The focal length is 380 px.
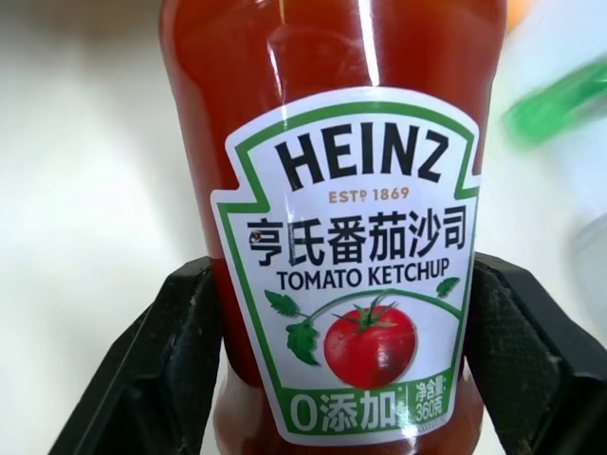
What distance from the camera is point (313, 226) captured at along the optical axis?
0.209ft

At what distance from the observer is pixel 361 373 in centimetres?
6.8

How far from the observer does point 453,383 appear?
7.6 centimetres

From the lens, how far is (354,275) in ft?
0.216

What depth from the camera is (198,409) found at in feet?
0.235

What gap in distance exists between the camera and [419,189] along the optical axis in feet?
0.213

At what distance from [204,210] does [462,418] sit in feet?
0.223

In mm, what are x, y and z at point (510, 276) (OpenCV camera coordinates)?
(42, 10, 74)

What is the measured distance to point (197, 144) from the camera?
6.8 cm

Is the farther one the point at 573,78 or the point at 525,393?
the point at 573,78

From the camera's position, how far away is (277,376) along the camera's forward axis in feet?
0.234

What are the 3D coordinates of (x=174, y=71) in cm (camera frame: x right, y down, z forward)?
(-2.3, -2.8, 6.7)

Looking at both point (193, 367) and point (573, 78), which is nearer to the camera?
point (193, 367)

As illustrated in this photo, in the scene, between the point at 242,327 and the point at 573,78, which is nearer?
the point at 242,327

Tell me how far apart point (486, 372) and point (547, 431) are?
1.7 centimetres

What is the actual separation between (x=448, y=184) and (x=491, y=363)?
3.8cm

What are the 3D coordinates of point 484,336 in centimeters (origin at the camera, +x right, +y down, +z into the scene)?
(3.8, 2.2, 7.8)

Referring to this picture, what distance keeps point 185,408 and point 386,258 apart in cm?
4.4

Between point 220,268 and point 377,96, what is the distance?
0.139ft

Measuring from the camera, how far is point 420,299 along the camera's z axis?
0.226ft

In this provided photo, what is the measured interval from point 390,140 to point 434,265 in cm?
2.5
